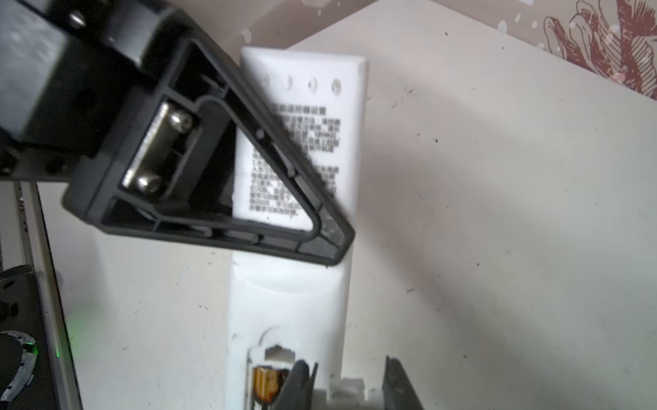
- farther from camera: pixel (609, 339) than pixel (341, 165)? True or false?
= True.
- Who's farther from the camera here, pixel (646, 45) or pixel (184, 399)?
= pixel (646, 45)
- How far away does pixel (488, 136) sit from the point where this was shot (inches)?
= 14.3
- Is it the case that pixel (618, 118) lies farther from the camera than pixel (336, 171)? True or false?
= True.
